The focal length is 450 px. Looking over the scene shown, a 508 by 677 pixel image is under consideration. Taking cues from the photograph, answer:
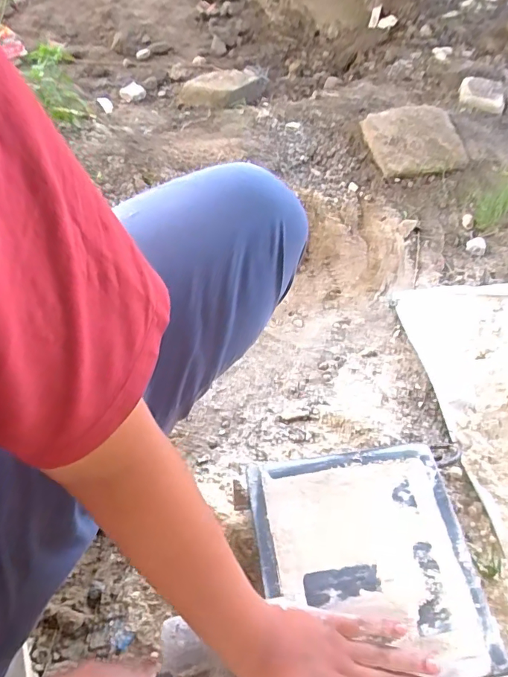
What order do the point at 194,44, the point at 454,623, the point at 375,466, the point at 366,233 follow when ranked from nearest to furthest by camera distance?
1. the point at 454,623
2. the point at 375,466
3. the point at 366,233
4. the point at 194,44

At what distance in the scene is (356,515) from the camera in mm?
526

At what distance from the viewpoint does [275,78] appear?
163.6cm

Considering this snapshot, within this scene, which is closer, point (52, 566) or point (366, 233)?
point (52, 566)

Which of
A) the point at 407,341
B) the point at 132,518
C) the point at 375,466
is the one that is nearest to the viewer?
the point at 132,518

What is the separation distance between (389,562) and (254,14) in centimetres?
228.3

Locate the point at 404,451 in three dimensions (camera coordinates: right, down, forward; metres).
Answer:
(0.193, 0.145, 0.571)

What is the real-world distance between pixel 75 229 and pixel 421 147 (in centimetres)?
101.3

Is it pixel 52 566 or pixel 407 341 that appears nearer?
pixel 52 566

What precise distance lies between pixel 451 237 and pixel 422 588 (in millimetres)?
704

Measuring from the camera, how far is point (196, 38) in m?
1.73

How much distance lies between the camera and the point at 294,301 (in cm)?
83.5

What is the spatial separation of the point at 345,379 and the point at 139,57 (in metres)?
1.49

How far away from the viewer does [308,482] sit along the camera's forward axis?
0.54m

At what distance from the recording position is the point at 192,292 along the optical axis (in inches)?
14.03

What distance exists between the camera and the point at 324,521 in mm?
521

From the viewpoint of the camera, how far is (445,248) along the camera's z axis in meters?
0.92

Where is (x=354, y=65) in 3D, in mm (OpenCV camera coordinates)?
(350, -953, 1559)

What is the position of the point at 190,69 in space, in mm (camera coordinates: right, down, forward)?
(-226, -957, 1588)

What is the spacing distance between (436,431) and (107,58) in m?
1.66

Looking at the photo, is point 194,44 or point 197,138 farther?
point 194,44

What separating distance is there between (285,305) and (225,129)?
0.56 m

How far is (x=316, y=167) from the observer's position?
1048 mm
